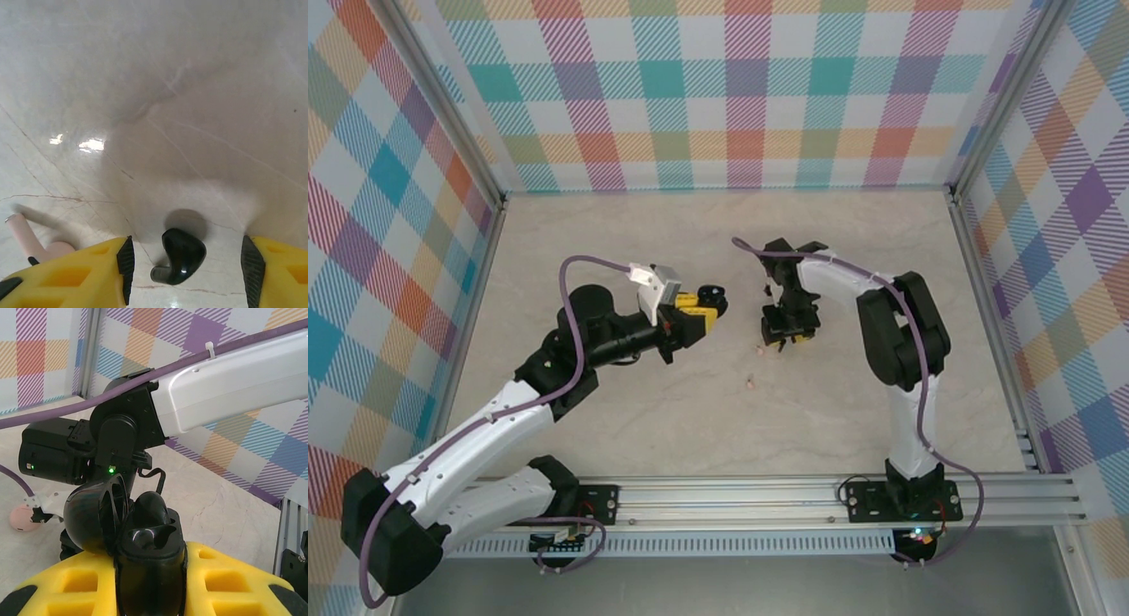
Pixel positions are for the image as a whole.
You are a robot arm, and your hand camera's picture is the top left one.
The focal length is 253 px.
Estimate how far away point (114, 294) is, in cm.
7.1
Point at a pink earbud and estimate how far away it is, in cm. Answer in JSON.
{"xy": [29, 240], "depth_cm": 9.5}
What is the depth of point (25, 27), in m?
0.063
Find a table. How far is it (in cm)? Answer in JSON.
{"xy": [205, 96], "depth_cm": 6.7}
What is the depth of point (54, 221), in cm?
9.8
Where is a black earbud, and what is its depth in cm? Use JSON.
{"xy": [179, 257], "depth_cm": 8.8}
